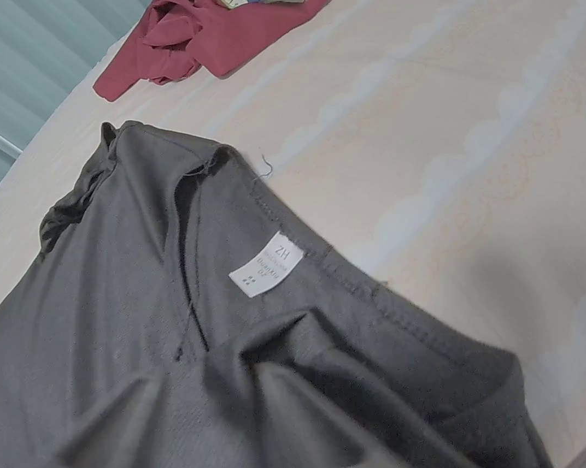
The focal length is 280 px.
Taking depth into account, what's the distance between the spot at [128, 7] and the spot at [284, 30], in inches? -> 55.8 in.
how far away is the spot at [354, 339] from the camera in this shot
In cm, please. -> 10.1 cm.
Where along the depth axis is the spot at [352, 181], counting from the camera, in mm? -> 136 mm.
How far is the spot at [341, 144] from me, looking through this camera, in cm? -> 14.9 cm.
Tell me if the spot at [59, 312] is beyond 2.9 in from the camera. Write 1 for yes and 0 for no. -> 1
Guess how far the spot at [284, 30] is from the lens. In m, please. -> 0.224 m.
